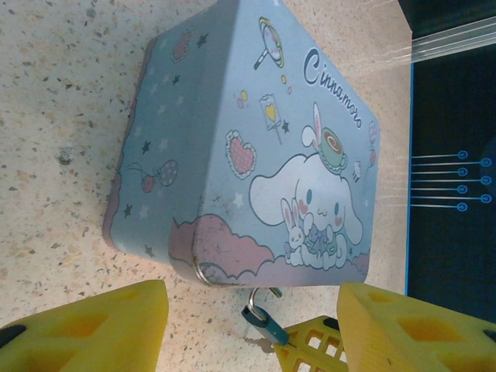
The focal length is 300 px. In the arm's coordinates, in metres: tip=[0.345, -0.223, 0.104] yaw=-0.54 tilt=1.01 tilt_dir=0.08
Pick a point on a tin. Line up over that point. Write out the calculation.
Tin: at (232, 139)
Going straight down, the gripper lands at: (209, 285)
Offset right in the image ≈ 0.010 m
Offset up in the image ≈ 0.053 m
Image right, in the arm's axes = (cos(yaw), sin(yaw)) = (cos(-0.54), sin(-0.54)) = (0.858, -0.514)
Image up, in the arm's axes = (-sin(yaw), cos(yaw)) = (0.514, 0.858)
Move = offset right · image right + offset up · image up = 0.010 · (0.858, -0.514) + 0.053 · (0.514, 0.858) = (0.036, 0.040) m
New position = tip + move = (0.345, -0.223) + (0.036, 0.040) = (0.381, -0.183) m
Distance to move = √(0.036² + 0.040²) = 0.054 m
Lined up before the move (within 0.02 m)? 0.054 ≥ 0.02, so no
